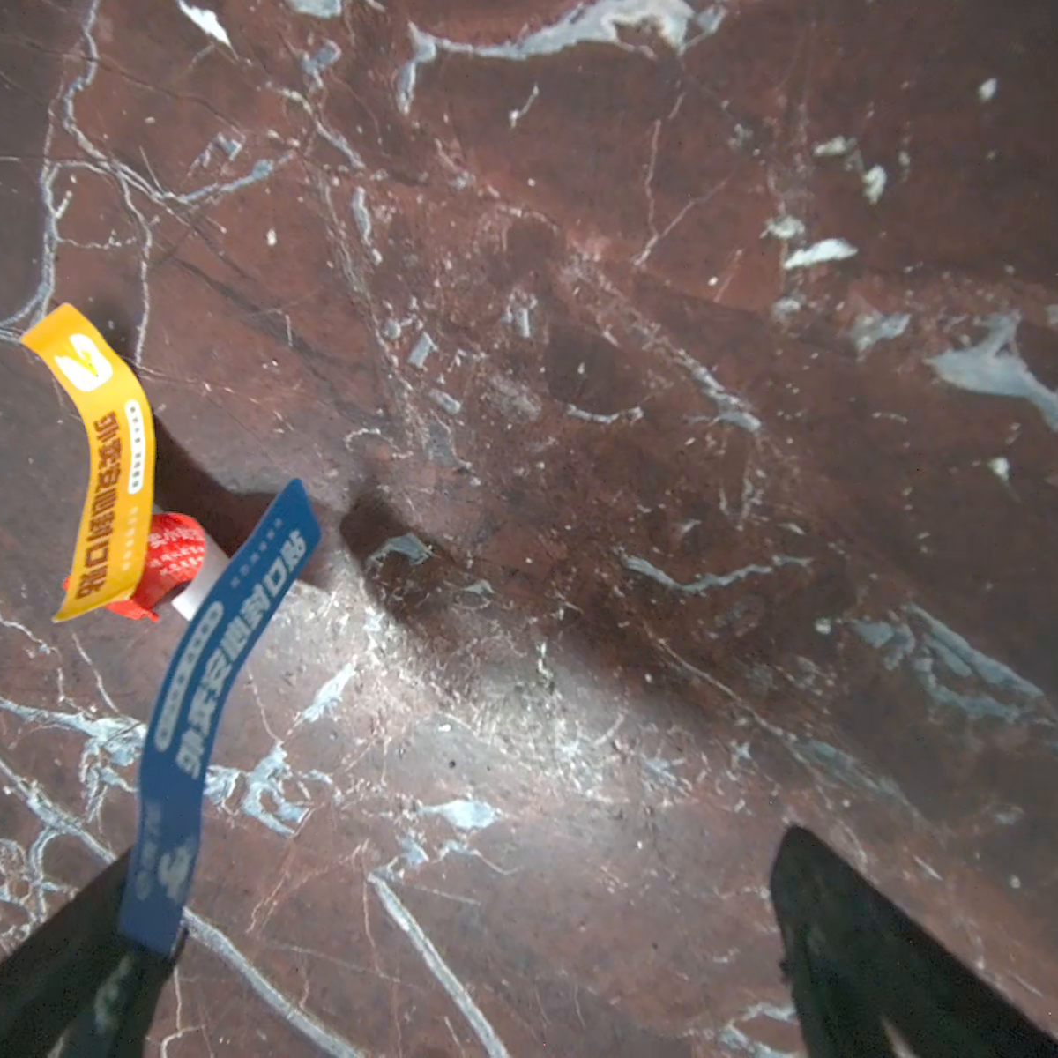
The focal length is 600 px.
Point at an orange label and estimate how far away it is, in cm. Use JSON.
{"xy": [108, 394], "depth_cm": 15.5}
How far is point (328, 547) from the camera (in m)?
0.148
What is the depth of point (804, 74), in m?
0.113
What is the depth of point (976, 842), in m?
0.124
